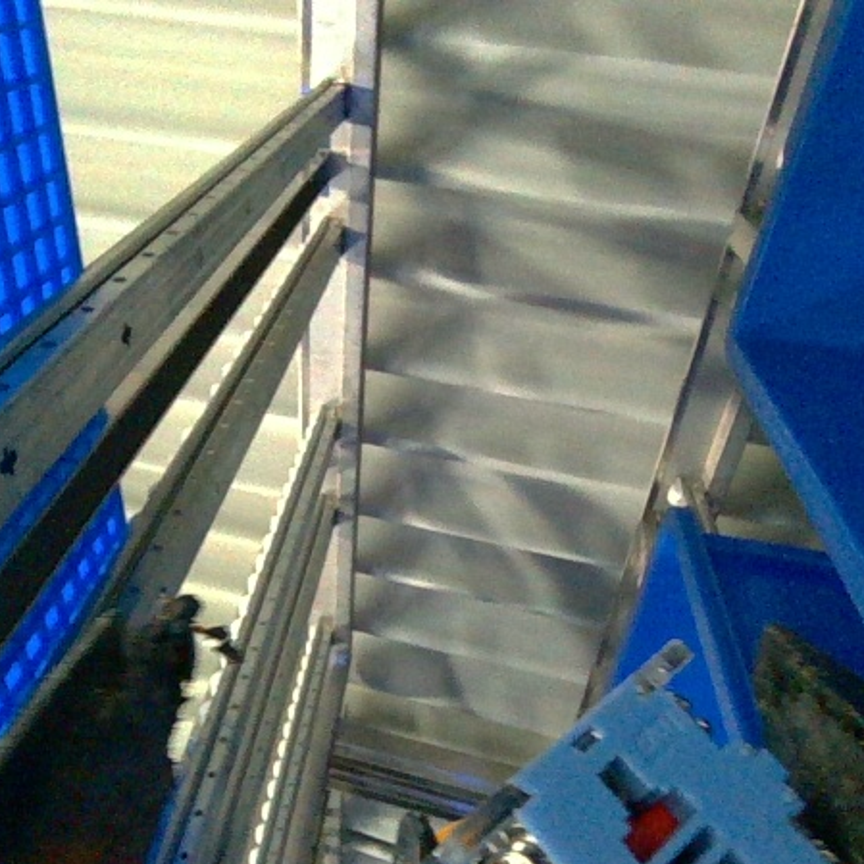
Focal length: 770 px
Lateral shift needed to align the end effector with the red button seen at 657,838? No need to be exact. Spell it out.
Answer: two centimetres right
